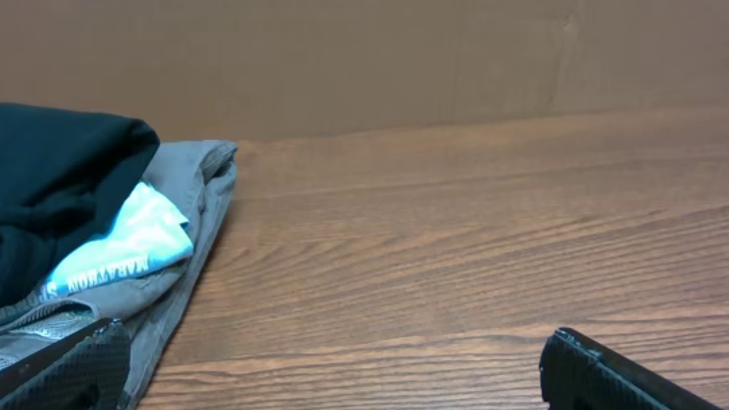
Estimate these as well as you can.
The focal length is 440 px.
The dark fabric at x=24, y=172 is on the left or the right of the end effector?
It's left for the dark fabric at x=24, y=172.
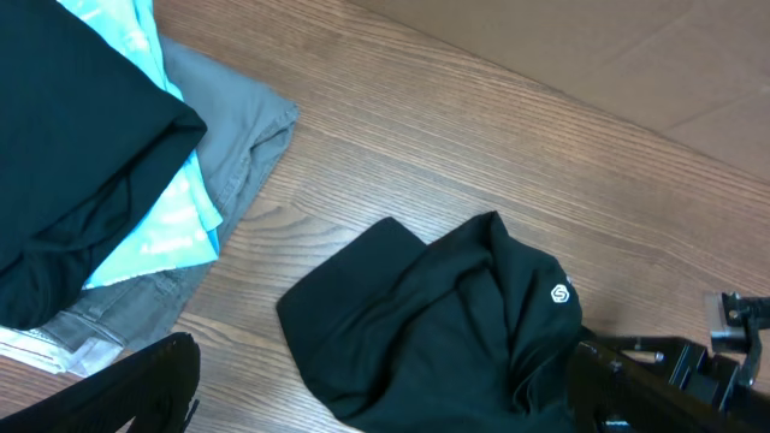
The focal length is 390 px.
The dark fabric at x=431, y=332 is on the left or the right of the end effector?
It's right for the dark fabric at x=431, y=332.
